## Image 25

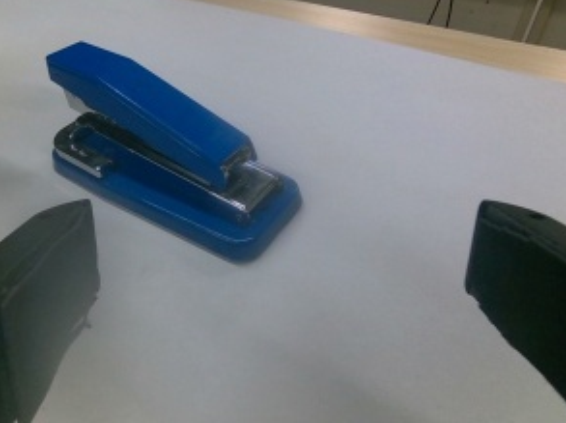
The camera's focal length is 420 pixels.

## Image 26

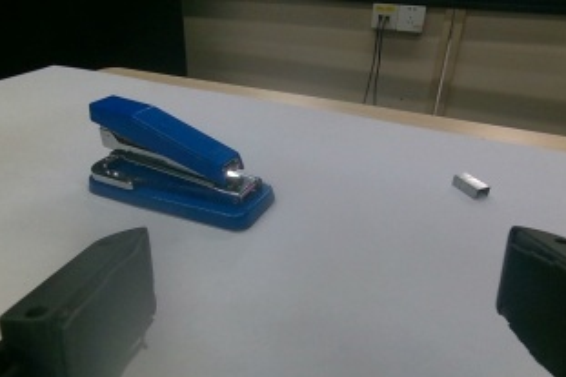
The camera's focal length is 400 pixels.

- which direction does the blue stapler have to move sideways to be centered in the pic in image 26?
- right
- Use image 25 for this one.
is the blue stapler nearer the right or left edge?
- left
